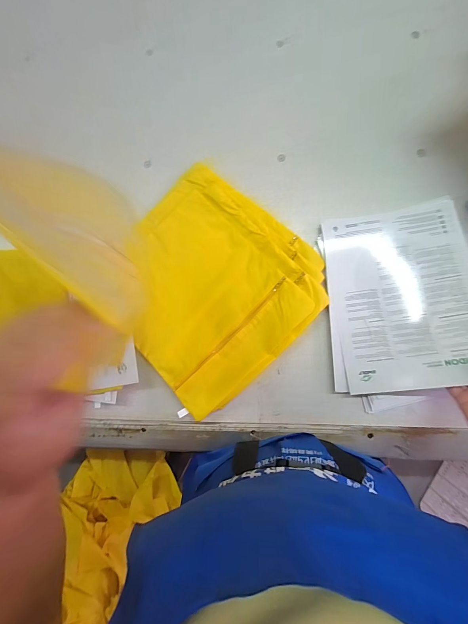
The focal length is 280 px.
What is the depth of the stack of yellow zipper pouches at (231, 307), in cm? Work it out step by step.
Opposite edges: (146, 361), (284, 224)
Physical size ≈ 32.2 cm
Size in pixels = √((284 - 146)² + (361 - 224)²) = 194 px
Distance from the camera = focal length × physical size / size in pixels = 280 × 32.2 / 194 = 46.5 cm
